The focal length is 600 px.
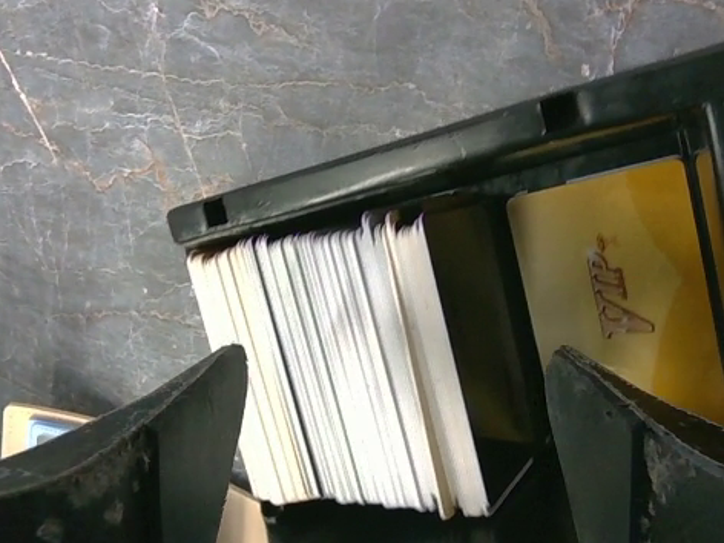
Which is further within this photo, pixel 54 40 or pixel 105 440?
pixel 54 40

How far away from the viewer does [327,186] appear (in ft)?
0.46

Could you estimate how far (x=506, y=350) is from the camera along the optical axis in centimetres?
18.8

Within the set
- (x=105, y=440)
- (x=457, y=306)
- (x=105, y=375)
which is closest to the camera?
(x=105, y=440)

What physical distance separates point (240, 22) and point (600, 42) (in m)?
0.14

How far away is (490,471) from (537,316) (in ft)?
0.18

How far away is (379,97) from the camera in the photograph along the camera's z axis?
0.22 metres

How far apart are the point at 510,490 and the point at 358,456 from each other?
47mm

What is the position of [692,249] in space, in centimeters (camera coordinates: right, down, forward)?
(9.7, -0.7, 16.9)

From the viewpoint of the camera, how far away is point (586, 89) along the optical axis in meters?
0.11

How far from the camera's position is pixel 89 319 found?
1.002 ft

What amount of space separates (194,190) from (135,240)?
43 millimetres

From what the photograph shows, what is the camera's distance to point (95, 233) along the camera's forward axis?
29.3 centimetres

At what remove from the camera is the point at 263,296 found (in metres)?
0.19

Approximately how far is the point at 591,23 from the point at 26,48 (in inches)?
9.93

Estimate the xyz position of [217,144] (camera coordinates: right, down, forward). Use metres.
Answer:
(-0.059, -0.052, 0.253)

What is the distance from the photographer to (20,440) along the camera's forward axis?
0.971 ft

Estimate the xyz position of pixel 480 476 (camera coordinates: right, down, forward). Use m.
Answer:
(0.033, 0.057, 0.163)

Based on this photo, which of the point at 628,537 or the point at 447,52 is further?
the point at 447,52

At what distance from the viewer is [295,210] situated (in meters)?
0.15

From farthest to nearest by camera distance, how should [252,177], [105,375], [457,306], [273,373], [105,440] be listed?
[105,375], [252,177], [273,373], [457,306], [105,440]

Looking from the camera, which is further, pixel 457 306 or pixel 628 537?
pixel 457 306

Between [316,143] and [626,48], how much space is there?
0.11 meters
